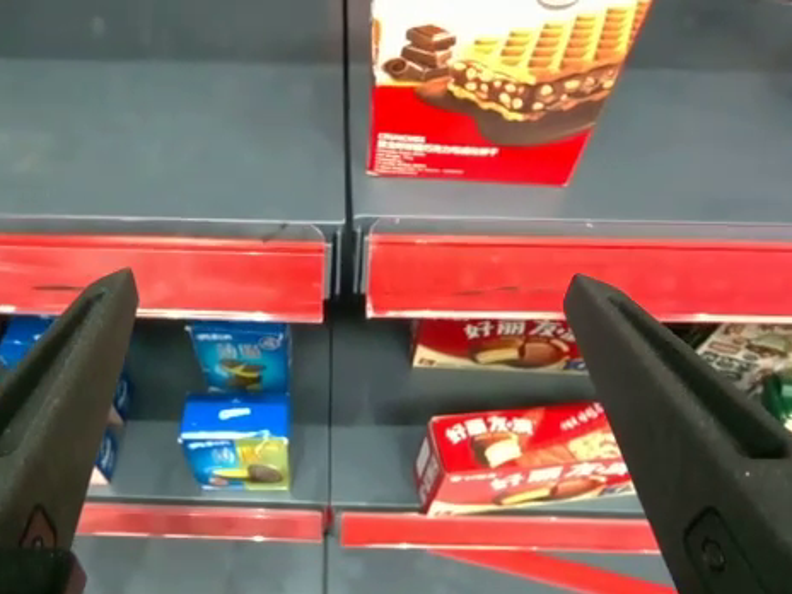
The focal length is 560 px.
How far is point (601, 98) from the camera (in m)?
0.22
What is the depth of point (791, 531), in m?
0.07
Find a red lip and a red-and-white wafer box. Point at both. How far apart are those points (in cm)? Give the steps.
Red lip: pixel (45, 265), depth ≈ 25.8 cm
Red-and-white wafer box: pixel (497, 86), depth ≈ 21.9 cm
Gap in the image plane ≈ 20.9 cm
Depth gap = 25.8 − 21.9 = 3.9 cm
Distance = √(gap in the image plane² + depth gap²) = √(20.9² + 3.9²) = 21.3 cm
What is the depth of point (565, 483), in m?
0.52
